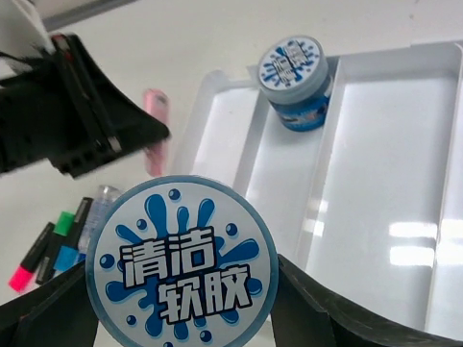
<question>Quick check: width of the round blue-lidded jar at [294, 69]? Tell me briefly.</question>
<answer>Approximately 0.059 m.</answer>
<question>So how long's the round blue-lidded jar at [294, 69]? Tell me briefly.</question>
<answer>It's about 0.090 m long.</answer>
